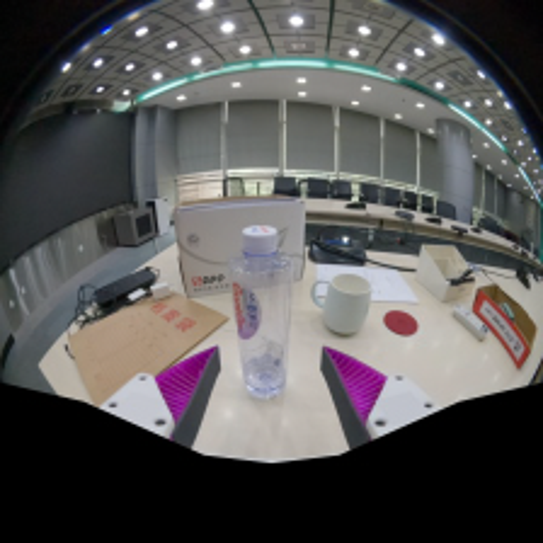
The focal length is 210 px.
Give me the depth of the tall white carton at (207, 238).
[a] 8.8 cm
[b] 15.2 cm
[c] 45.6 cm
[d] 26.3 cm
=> c
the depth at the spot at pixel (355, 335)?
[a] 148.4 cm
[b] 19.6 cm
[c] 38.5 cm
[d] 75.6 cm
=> c
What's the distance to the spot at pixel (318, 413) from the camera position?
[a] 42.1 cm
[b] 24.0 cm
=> b
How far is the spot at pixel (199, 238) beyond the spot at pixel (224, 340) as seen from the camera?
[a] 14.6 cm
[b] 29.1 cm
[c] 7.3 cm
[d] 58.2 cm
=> c
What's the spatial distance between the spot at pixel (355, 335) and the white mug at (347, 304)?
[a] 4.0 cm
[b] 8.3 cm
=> b
